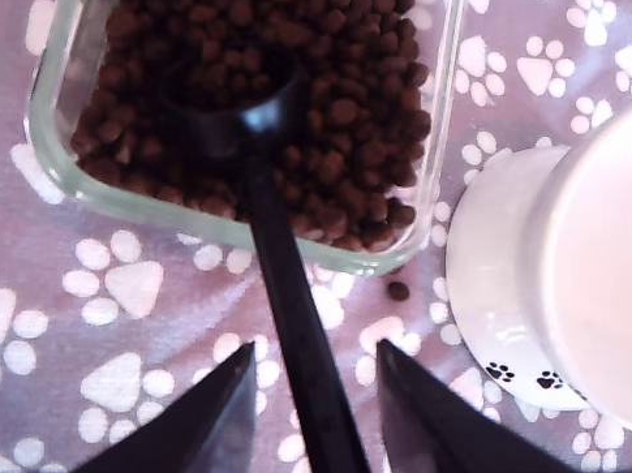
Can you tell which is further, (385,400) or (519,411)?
(519,411)

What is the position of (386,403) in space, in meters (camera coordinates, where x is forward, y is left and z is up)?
(0.118, -0.014, -0.033)

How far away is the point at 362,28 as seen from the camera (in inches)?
7.84

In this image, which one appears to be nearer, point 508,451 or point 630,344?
point 508,451

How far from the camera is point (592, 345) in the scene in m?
0.229

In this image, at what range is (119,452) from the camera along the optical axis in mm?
85

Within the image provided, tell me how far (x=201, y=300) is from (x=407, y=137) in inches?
3.67

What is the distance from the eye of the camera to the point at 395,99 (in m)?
0.192

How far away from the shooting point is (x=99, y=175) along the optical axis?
6.79 inches

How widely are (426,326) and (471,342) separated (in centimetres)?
2.1

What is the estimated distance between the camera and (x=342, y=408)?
4.35 inches

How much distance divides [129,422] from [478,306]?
0.144 meters

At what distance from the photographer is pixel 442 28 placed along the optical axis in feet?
0.650

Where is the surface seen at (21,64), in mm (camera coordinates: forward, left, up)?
(200, 101, 59)

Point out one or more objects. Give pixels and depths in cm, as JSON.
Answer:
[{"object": "black spoon", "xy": [261, 190], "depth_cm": 15.8}, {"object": "cat food", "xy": [301, 30], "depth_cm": 19.3}]

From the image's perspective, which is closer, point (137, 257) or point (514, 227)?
point (137, 257)

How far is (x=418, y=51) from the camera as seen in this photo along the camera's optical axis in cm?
20.7

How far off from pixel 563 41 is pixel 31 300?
0.894 feet
